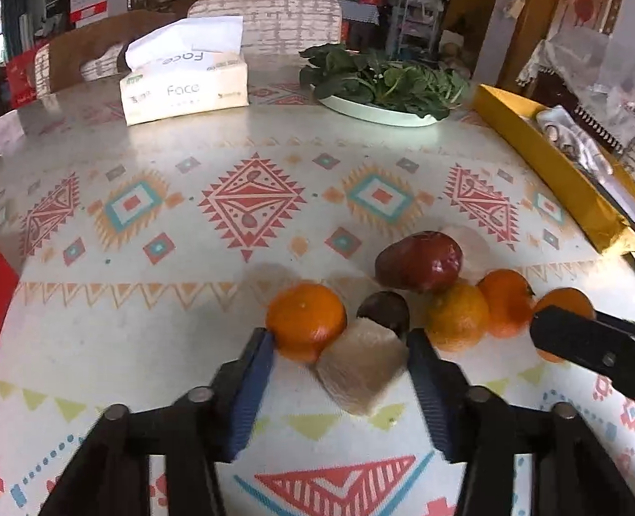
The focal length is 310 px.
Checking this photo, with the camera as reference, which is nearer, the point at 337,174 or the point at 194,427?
the point at 194,427

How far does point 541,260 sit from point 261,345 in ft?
0.690

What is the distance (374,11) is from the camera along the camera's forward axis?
1.979 m

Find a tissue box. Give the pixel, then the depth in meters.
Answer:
[185, 87], 0.254 meters

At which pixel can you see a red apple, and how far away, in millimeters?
(419, 261), 130 millimeters

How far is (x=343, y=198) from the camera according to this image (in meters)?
0.208

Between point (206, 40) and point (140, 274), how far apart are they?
0.849 feet

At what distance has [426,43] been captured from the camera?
2878mm

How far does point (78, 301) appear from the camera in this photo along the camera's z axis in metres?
0.138

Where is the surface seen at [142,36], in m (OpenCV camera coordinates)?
(-0.463, -0.561, 0.533)

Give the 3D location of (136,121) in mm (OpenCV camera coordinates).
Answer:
(-195, -143, 260)

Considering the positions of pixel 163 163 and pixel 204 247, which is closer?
pixel 204 247

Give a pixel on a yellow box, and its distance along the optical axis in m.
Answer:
(571, 174), 0.223 m

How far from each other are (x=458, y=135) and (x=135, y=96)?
357 mm

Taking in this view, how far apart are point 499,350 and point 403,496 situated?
3.66 inches

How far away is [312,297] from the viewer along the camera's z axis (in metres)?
0.122

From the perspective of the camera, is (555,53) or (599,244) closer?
(599,244)

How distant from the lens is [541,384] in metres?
0.126

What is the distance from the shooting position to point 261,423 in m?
0.113

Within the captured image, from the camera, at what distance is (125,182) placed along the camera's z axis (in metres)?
0.207

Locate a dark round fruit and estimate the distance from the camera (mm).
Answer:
(384, 311), 127 mm
